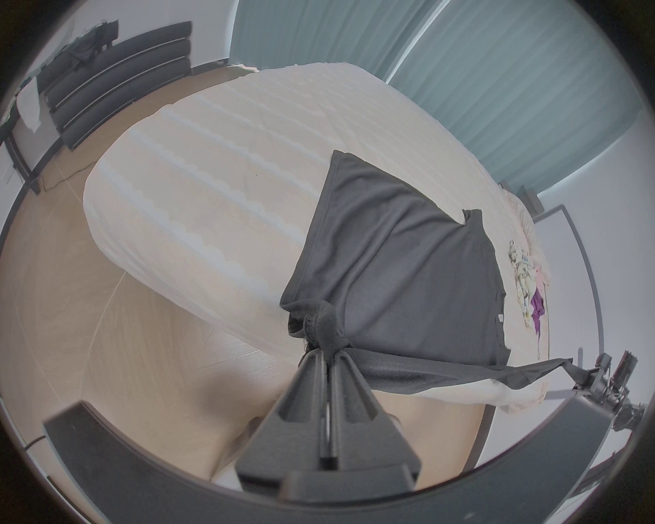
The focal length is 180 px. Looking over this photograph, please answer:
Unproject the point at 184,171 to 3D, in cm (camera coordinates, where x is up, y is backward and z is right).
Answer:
(12.3, -18.5, -19.4)

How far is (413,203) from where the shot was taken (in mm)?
326

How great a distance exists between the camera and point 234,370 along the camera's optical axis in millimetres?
475

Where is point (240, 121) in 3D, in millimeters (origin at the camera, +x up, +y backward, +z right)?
(258, -252, -158)

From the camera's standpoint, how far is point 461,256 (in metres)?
0.343

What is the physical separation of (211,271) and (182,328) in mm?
486

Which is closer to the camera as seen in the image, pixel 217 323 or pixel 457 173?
pixel 217 323

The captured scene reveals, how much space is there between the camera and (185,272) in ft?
0.542

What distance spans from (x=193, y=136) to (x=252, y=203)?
17.7cm

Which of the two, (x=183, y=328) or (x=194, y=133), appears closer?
(x=194, y=133)

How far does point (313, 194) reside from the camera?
24.8cm

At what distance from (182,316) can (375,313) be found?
59.5 centimetres

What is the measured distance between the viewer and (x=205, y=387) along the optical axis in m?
0.417

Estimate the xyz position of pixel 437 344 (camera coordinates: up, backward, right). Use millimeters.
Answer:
(-132, -239, 176)

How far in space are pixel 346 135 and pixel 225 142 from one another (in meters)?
0.250

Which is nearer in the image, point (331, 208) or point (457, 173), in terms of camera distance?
point (331, 208)

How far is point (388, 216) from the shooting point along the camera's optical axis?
0.918 ft

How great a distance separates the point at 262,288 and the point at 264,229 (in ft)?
0.229

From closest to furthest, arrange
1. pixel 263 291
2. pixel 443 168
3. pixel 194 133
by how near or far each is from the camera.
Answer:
pixel 263 291, pixel 194 133, pixel 443 168

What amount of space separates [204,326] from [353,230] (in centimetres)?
55.4

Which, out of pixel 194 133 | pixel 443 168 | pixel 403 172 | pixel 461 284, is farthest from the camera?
pixel 443 168

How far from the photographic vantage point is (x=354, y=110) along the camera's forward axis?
420 mm

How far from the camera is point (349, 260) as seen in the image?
8.89 inches
